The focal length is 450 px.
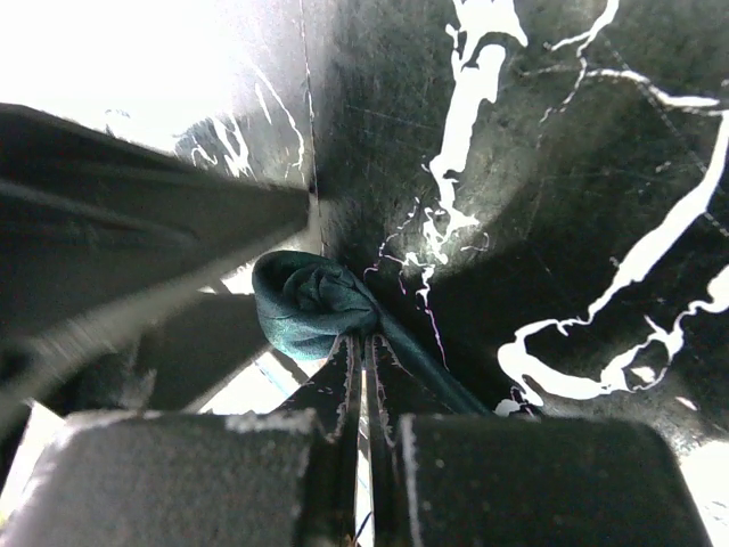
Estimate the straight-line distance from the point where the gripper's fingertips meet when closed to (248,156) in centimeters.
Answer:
7.3

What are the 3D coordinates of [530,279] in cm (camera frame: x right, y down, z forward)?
(3.0, 0.0, 8.4)

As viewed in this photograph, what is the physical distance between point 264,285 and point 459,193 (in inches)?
2.94

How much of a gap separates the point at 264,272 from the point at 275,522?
108 millimetres

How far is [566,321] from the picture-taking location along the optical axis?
83 millimetres

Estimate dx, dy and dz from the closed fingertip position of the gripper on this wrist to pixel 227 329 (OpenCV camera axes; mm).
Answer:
(-52, 0, 21)

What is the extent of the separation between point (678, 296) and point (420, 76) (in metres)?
0.053

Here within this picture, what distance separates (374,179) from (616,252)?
0.183 ft

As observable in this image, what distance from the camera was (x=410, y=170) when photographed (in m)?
0.093

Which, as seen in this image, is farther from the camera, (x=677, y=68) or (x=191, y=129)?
(x=191, y=129)

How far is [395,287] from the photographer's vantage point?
12.8 cm

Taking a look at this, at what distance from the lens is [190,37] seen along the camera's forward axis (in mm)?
135

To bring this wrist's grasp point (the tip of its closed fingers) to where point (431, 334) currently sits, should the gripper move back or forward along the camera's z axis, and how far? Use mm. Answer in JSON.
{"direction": "back", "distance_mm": 22}

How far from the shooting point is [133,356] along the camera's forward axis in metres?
0.154

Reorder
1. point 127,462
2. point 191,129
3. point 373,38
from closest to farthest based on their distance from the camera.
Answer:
point 127,462
point 373,38
point 191,129

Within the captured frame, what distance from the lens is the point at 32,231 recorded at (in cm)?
10.5

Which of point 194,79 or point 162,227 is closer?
point 162,227

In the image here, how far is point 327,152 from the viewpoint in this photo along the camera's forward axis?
0.372 ft

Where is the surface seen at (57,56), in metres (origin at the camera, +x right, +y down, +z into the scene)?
(-0.224, -0.160, 0.318)

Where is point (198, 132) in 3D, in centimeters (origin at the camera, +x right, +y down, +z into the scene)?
(-6.9, -5.9, 18.0)

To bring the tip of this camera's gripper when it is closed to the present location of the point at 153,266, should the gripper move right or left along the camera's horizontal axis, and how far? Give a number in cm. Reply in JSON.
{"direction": "left", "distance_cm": 5.2}

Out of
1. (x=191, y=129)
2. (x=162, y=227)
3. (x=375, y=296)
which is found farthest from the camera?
(x=191, y=129)

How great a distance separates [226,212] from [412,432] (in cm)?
9.9

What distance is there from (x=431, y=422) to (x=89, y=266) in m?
0.099

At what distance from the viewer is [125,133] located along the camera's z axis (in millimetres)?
291

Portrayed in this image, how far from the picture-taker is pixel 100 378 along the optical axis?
0.144 meters

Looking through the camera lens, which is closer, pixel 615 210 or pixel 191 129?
pixel 615 210
